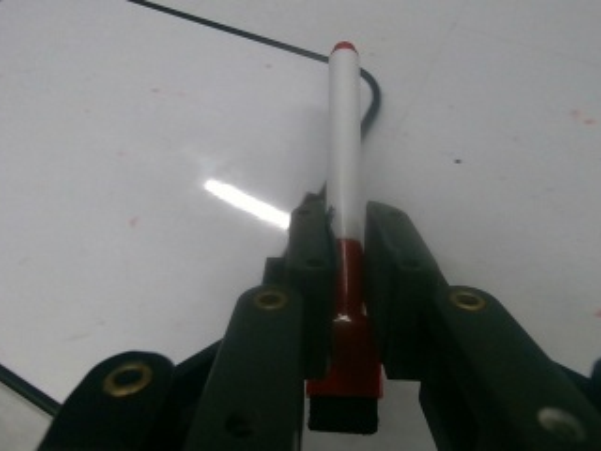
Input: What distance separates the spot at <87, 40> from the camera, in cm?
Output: 19.3 cm
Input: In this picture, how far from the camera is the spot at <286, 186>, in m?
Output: 0.146 m
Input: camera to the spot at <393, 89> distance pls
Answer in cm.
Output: 17.1 cm
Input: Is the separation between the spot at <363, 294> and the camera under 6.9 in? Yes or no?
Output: yes
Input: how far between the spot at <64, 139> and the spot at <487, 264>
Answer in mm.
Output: 165 mm
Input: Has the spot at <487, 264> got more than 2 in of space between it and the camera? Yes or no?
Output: yes
